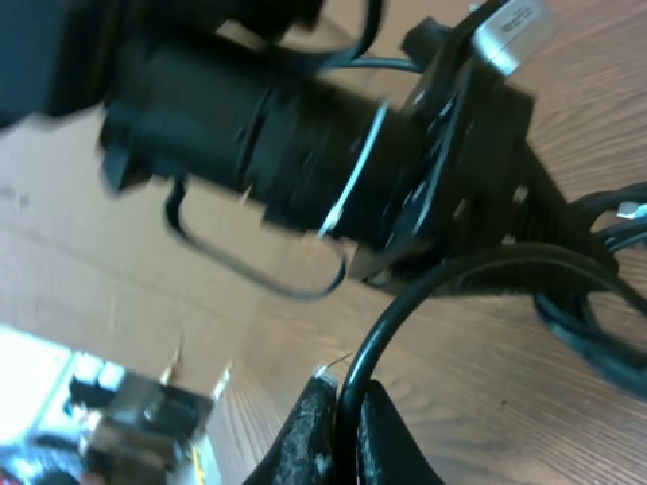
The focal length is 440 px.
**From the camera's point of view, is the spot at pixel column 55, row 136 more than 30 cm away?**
Yes.

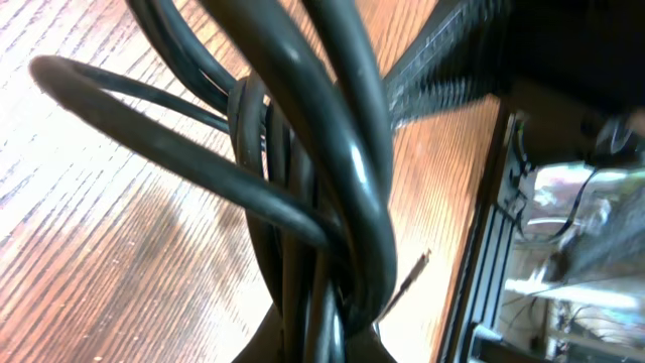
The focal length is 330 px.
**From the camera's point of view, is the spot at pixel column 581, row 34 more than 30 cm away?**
No.

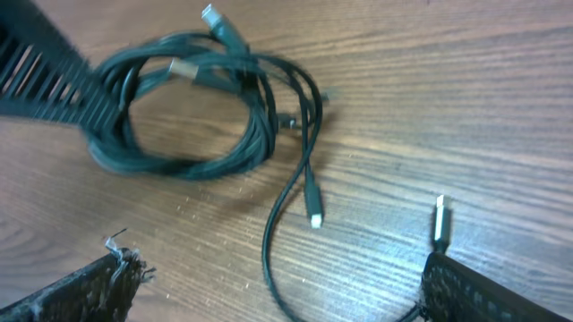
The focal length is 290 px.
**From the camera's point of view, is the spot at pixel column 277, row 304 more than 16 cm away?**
Yes.

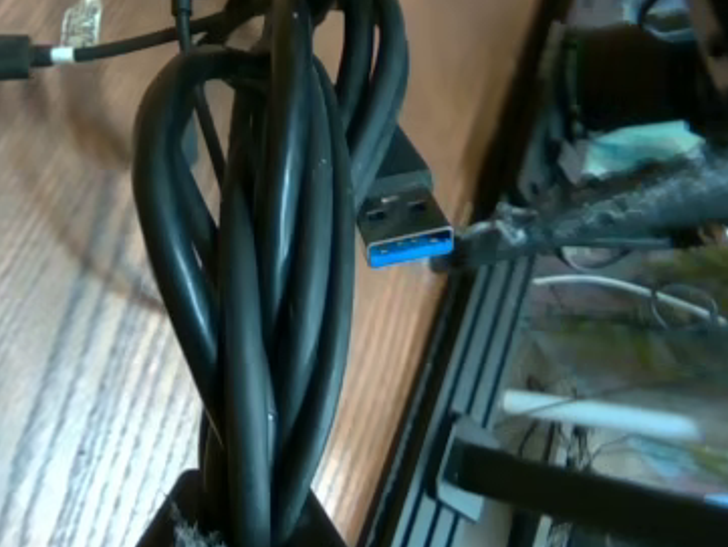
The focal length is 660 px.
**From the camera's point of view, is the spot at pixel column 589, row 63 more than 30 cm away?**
Yes.

